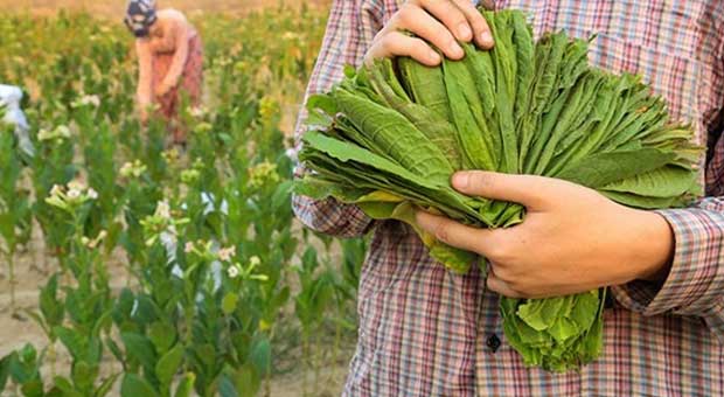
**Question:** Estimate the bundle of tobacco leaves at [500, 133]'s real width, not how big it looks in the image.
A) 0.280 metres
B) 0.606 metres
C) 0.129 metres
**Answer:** A

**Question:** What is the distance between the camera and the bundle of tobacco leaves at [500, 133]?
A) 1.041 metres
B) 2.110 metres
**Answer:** A

